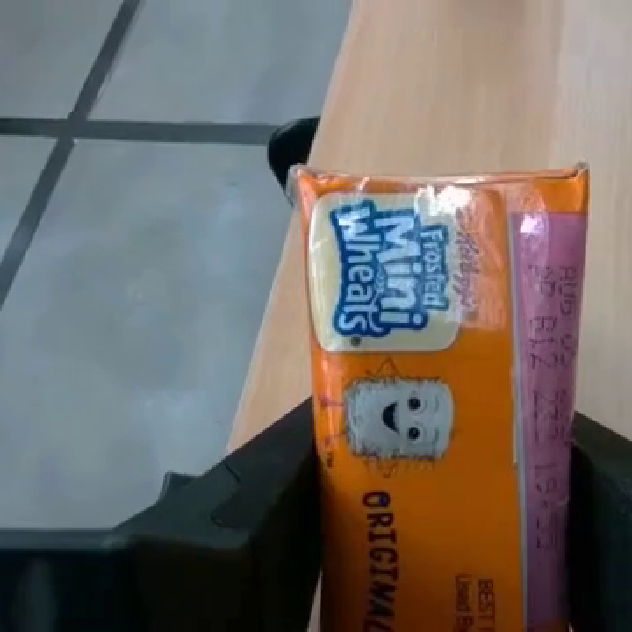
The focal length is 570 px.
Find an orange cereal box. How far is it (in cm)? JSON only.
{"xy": [445, 255], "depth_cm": 7.4}
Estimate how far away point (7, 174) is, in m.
1.77
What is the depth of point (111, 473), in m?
1.33
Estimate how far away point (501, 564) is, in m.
0.08
